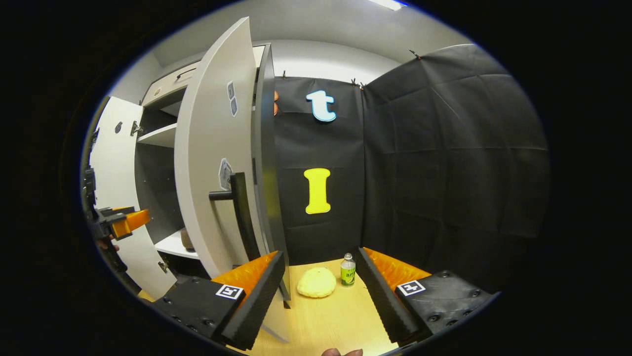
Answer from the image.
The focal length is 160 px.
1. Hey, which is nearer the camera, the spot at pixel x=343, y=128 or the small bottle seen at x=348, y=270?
The small bottle seen at x=348, y=270.
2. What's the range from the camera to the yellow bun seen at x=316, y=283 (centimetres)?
55.2 cm.
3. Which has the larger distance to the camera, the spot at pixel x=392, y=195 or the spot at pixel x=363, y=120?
The spot at pixel x=363, y=120.
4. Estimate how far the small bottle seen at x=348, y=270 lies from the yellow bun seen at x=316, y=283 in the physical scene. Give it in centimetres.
15.7 cm.
